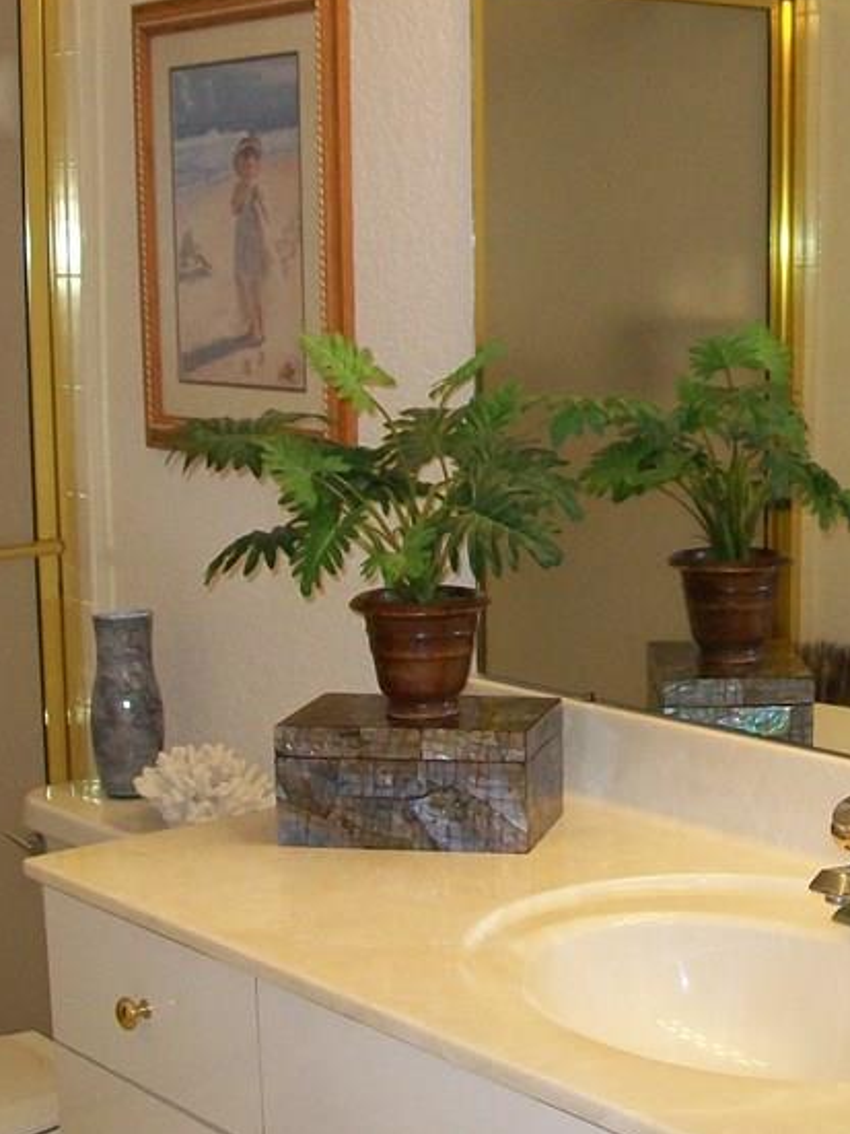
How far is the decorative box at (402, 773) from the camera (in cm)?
221.8
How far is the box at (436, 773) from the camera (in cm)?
221.8
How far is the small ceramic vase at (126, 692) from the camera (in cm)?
285.7
